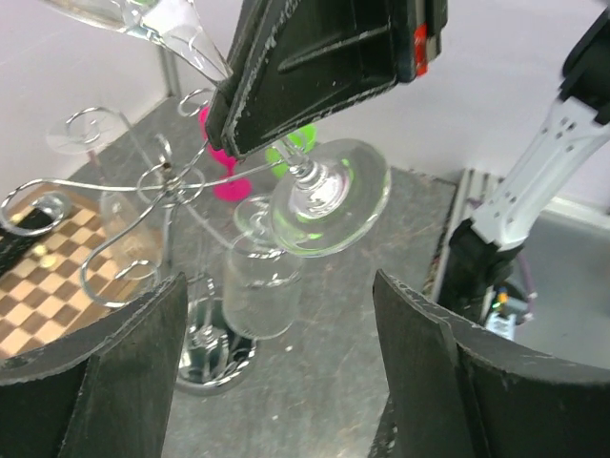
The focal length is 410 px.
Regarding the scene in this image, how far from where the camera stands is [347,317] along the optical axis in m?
0.64

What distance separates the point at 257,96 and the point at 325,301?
1.742 ft

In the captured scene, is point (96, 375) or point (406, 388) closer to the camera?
point (96, 375)

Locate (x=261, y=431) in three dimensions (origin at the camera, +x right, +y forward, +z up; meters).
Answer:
(-0.056, 0.524, -0.260)

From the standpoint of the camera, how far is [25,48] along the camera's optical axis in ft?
2.15

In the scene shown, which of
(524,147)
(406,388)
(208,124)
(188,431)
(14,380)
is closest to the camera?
(14,380)

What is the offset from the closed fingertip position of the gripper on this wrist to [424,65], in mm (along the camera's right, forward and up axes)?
(58, 25, 87)

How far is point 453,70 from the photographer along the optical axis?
0.75 meters

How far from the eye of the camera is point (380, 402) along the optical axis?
0.56m

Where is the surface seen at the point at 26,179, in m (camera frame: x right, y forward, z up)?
(-0.517, 0.738, 0.091)

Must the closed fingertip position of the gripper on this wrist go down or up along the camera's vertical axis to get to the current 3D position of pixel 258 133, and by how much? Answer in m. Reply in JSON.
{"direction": "up", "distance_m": 0.056}

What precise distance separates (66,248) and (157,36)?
2.097 ft

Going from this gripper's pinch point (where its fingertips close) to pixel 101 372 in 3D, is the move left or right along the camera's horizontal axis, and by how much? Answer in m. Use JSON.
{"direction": "left", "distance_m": 0.030}

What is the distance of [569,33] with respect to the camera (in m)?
0.65

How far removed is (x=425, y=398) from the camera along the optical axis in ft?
0.32

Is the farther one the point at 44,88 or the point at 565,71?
the point at 44,88

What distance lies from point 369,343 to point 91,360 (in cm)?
57.5

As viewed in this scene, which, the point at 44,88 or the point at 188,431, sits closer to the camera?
the point at 188,431

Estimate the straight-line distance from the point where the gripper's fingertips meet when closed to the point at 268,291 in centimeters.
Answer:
17.8

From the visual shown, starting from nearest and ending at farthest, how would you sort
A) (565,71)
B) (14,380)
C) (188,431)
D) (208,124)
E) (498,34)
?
1. (14,380)
2. (208,124)
3. (565,71)
4. (188,431)
5. (498,34)

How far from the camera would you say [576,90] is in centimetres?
43.2

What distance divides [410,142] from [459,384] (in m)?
0.86

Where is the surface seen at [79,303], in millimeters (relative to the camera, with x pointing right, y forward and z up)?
(-335, 596, -111)

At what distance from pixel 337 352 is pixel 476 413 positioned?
54.9cm

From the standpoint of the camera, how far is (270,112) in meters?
0.16

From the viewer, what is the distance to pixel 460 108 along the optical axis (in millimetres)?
797

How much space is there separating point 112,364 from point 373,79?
150 mm
